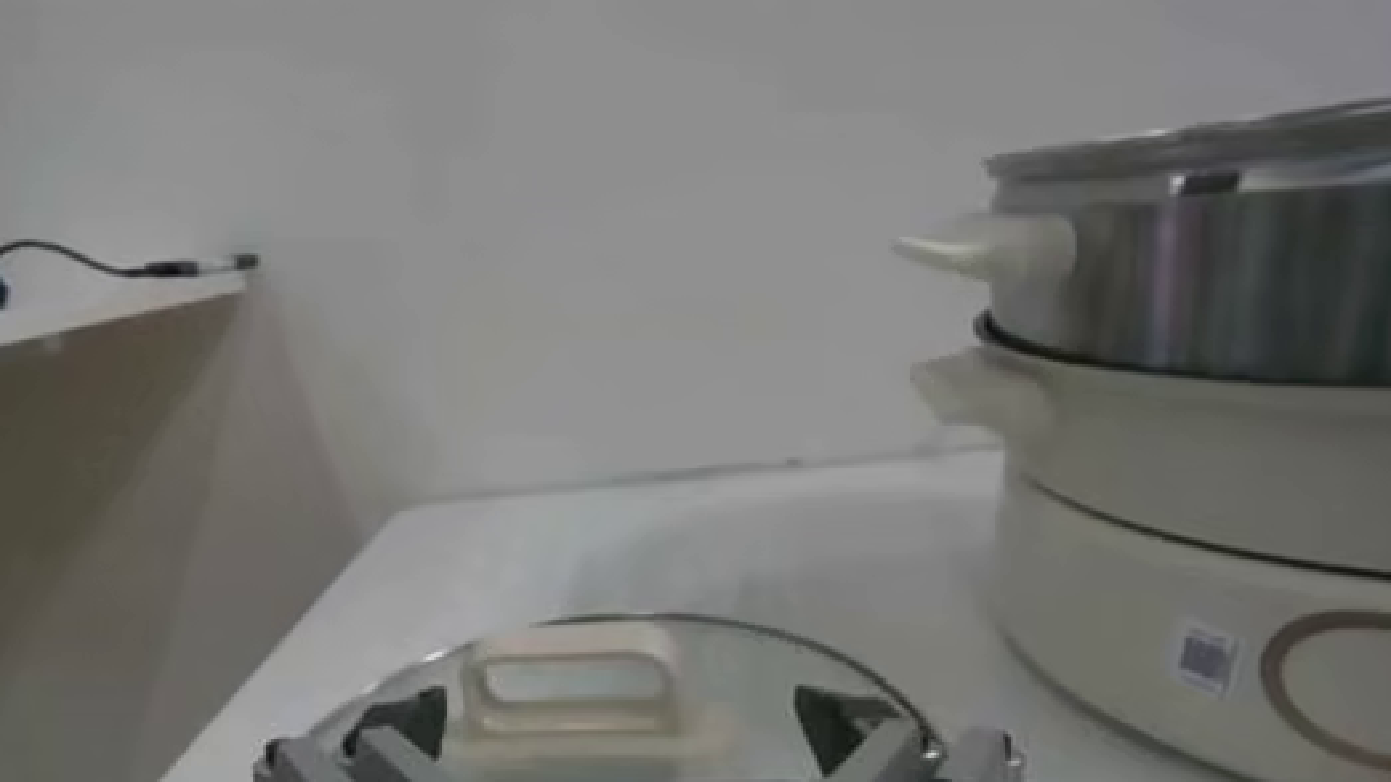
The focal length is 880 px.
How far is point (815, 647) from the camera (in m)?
0.423
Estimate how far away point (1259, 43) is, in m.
0.569
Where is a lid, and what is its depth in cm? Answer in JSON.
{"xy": [1371, 126], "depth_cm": 22.8}
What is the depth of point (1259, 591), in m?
0.276
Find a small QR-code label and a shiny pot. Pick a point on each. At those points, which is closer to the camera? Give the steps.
Small QR-code label: pixel (1203, 663), depth ~ 29.4 cm
Shiny pot: pixel (1203, 248), depth ~ 26.3 cm
Compare the depths: 26.3 < 29.4
Closer to the camera: shiny pot
